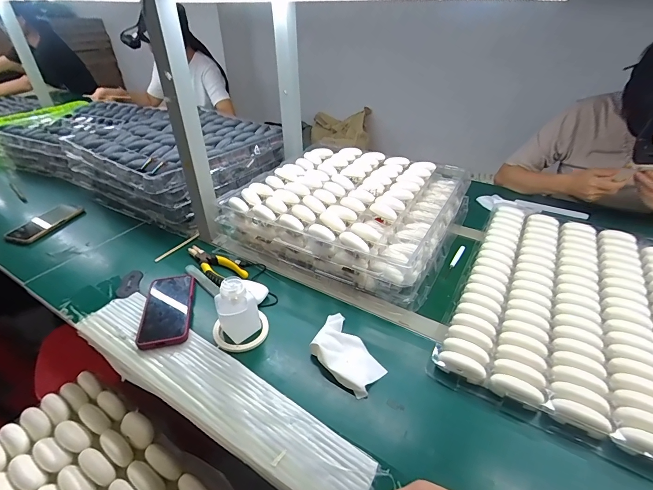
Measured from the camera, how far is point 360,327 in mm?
599

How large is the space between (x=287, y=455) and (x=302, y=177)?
0.599 meters

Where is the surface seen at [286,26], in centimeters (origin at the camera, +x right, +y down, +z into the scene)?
(-9.0, -49.2, 77.1)

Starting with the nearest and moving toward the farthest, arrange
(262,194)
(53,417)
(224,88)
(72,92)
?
(53,417), (262,194), (224,88), (72,92)

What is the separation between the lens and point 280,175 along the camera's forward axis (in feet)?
2.800

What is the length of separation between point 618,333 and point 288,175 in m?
0.714

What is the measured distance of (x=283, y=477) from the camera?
1.353ft

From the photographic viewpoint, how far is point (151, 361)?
0.541m

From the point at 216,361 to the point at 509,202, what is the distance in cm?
79.3

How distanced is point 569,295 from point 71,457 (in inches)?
34.74

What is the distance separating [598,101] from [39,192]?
1.579m

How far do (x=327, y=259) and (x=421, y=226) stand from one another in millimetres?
215

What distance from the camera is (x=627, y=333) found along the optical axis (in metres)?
0.551

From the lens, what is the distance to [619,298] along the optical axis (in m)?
0.613

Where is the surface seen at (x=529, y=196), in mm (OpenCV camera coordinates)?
(567, -136, 957)

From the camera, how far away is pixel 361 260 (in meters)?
0.631

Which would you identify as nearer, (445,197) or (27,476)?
(27,476)

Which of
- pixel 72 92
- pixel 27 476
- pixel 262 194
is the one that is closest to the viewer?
pixel 27 476

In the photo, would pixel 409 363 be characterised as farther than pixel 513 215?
No

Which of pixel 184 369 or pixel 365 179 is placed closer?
pixel 184 369

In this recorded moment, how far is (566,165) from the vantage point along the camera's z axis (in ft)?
3.043

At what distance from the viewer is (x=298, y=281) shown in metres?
0.698

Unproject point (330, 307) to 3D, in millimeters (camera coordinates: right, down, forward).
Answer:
(8, 118, 648)
